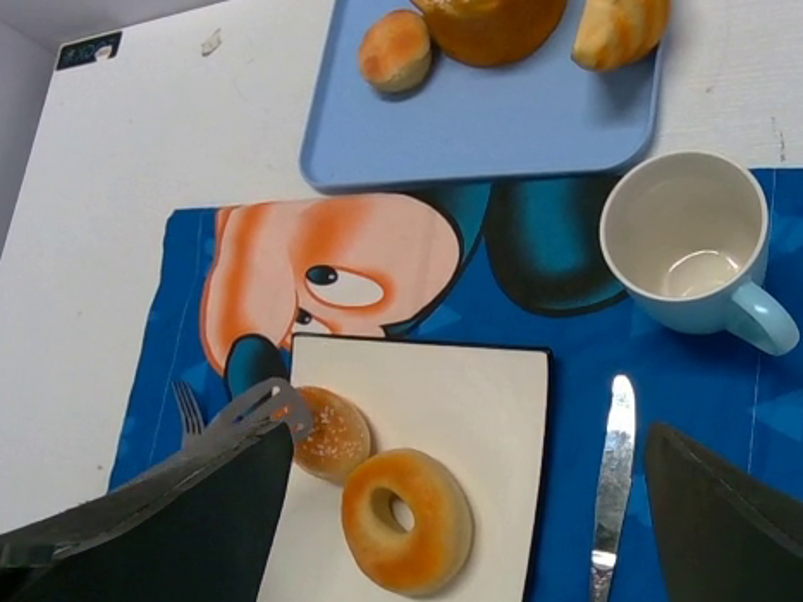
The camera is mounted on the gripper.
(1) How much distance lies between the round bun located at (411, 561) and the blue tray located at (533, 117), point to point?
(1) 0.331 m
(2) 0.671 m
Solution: 1
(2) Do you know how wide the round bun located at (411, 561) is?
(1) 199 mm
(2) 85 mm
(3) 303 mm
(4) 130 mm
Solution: 2
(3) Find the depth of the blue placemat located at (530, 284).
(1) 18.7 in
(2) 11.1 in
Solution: 1
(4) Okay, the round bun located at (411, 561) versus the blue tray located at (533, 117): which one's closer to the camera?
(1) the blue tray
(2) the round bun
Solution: 2
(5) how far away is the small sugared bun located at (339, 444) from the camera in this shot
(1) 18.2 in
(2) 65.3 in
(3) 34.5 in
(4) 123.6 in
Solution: 1
